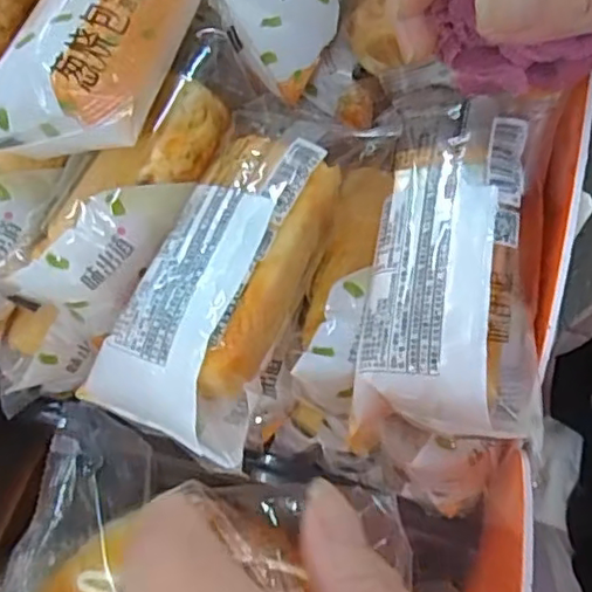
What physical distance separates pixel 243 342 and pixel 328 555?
0.103m

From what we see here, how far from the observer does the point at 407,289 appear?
23.8 centimetres

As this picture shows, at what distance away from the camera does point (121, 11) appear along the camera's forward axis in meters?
0.241

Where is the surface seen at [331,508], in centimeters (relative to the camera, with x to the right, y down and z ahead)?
(0.9, 4.8, 16.7)

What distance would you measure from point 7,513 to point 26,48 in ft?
0.822

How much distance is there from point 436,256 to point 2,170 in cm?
16.5

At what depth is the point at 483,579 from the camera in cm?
33.5

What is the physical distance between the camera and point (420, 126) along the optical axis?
0.260 m

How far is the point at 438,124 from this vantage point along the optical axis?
255 millimetres

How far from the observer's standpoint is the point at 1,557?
1.245 ft

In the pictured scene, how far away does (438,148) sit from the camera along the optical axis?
0.821ft

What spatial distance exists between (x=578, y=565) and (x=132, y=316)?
9.78 inches

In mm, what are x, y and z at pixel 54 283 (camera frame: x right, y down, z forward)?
(-83, -6, 251)

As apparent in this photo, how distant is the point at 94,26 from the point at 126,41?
12 millimetres

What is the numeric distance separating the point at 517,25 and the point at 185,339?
14.4 cm

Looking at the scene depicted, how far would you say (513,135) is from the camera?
24.2 cm

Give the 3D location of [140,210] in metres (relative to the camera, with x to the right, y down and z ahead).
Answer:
(-0.058, -0.034, 0.266)

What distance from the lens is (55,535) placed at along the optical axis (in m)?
0.318
